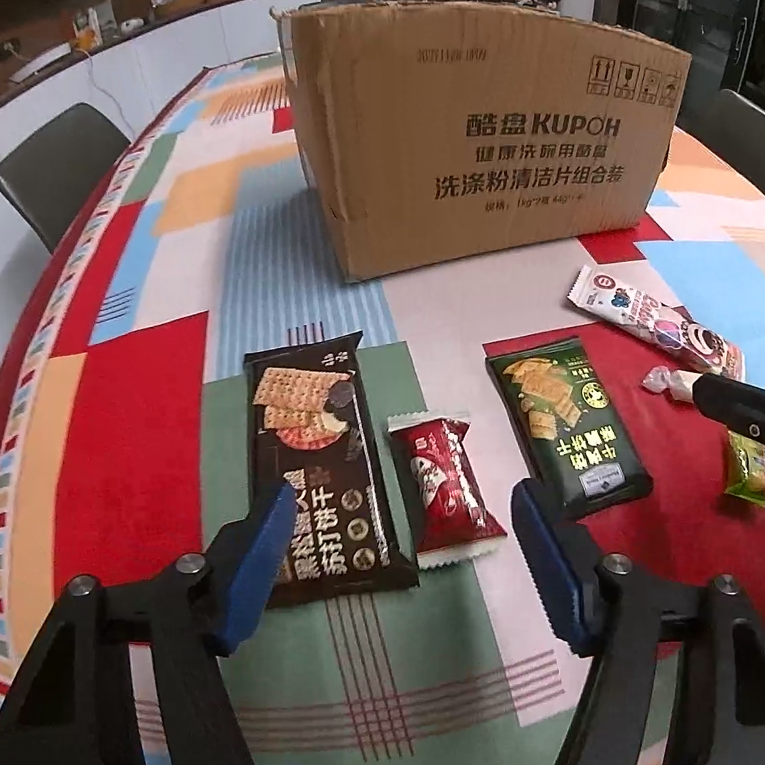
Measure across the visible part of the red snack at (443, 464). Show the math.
True size ≈ 6.1 cm
Endpoints: (432, 412), (464, 559)
Apparent size = √((464 − 432)² + (559 − 412)²) = 150 px
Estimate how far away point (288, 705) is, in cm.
11.5
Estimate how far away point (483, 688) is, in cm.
11.9
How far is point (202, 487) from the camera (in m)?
0.167
